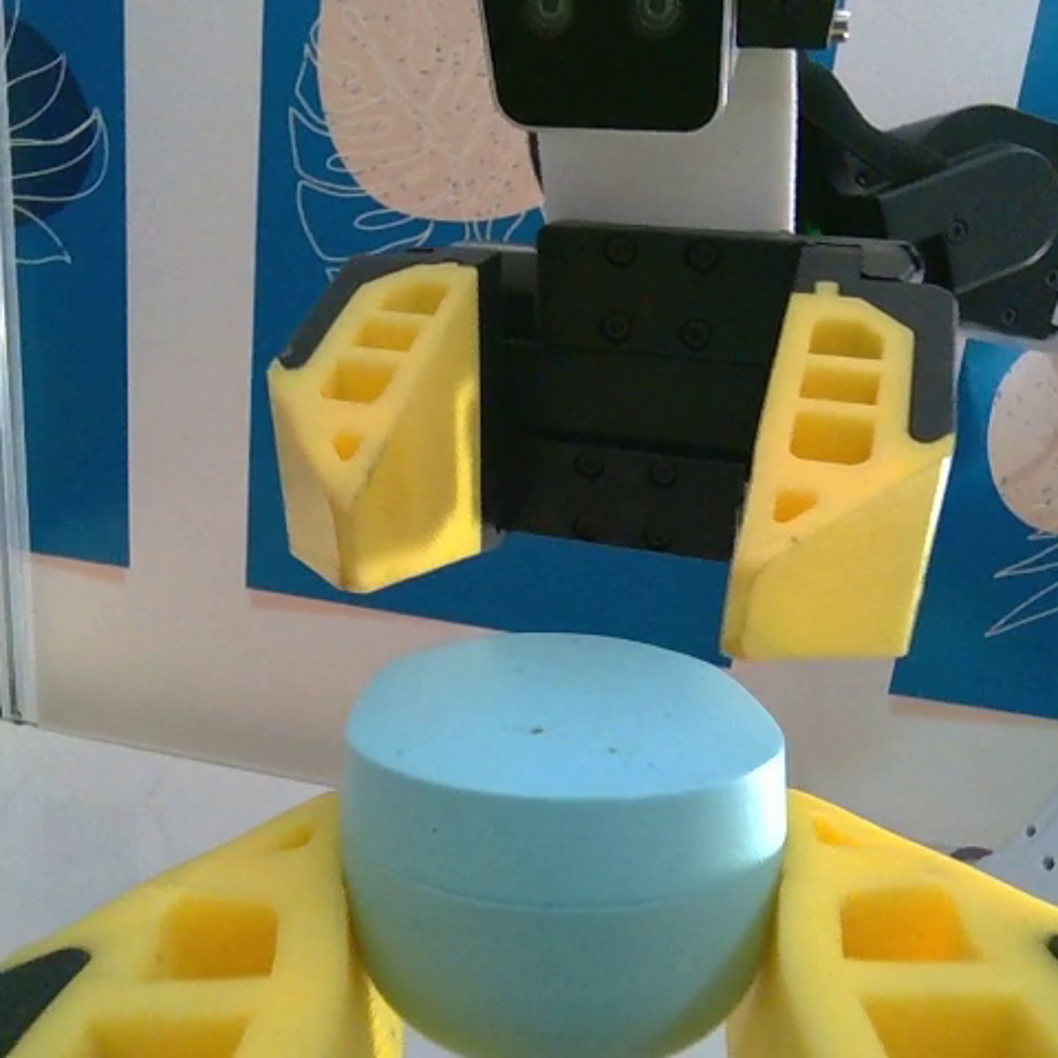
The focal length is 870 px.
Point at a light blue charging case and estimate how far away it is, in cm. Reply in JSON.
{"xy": [563, 803], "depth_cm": 6.5}
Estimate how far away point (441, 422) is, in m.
0.146
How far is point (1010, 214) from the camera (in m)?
0.228
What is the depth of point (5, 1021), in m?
0.057
